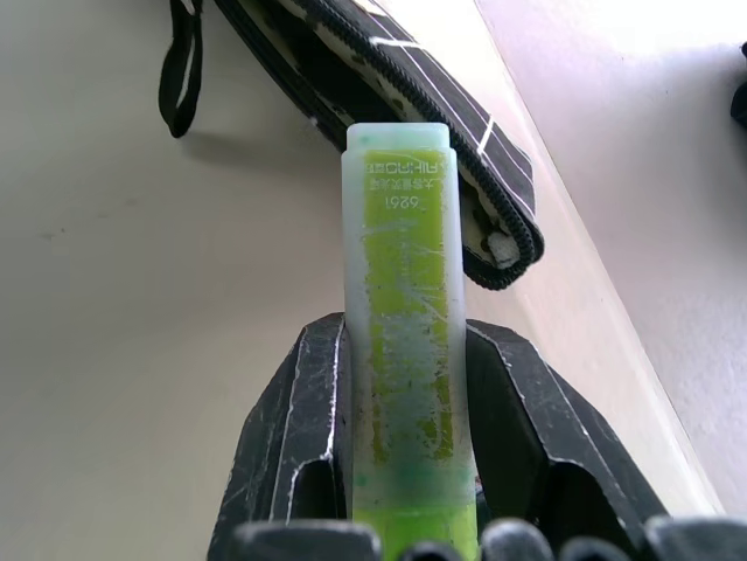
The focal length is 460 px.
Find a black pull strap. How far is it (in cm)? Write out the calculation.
Position in the image: (177, 113)
Edge pixels: (163, 65), (201, 70)
Size in the image = √((201 - 163)² + (70 - 65)²) = 38 px
True size ≈ 1.4 cm
Distance from the camera = focal length · true size / size in the image = 460 · 1.4 / 38 = 16.9 cm
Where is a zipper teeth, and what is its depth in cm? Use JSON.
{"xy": [385, 69], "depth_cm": 13.9}
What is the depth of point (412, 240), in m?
0.090
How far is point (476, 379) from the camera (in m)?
0.084
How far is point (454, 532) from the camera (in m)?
0.084
